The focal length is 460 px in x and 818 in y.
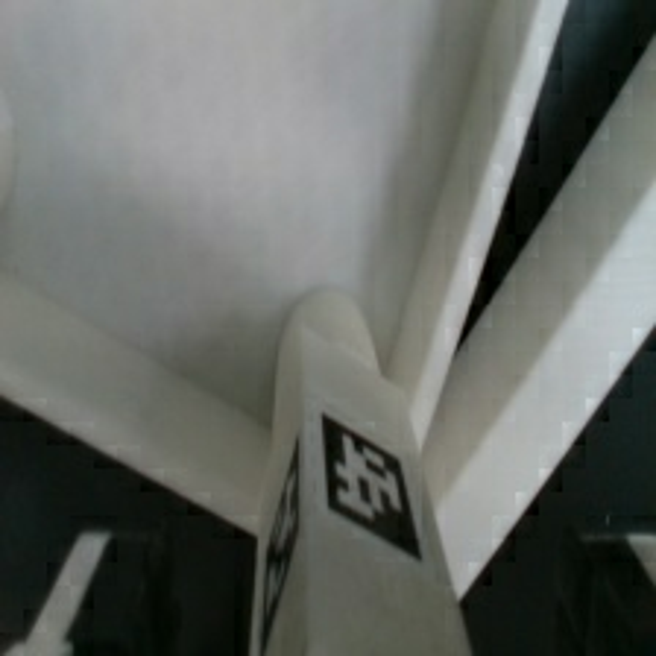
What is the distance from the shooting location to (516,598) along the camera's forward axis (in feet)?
0.618

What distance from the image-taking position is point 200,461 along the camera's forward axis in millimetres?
137

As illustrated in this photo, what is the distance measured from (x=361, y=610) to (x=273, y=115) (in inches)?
3.55

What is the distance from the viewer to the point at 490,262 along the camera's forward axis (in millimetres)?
153

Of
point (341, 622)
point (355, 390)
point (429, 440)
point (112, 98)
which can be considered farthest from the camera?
point (429, 440)

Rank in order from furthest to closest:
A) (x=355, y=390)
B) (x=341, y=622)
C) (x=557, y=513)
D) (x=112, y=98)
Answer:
(x=557, y=513), (x=112, y=98), (x=355, y=390), (x=341, y=622)

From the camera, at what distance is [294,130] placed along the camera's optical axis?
139mm

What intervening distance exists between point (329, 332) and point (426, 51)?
0.054 metres

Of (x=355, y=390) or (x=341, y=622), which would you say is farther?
(x=355, y=390)

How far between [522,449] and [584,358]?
0.073 feet

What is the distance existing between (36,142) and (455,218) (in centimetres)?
12.3

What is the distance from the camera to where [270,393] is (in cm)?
15.7

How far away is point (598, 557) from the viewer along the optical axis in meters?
0.077

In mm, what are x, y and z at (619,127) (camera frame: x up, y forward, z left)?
(32, 136, -84)

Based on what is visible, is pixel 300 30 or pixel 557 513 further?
pixel 557 513

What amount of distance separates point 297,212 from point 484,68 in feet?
0.198

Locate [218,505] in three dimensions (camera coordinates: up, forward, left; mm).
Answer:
(-30, 136, 34)

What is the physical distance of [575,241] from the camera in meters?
0.136

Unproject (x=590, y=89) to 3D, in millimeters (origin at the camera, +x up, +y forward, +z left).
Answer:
(40, 142, -79)

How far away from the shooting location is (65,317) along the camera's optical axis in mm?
145

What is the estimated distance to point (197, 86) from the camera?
13.4 centimetres

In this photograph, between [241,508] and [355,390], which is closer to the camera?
[355,390]

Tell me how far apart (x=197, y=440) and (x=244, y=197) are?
44 millimetres
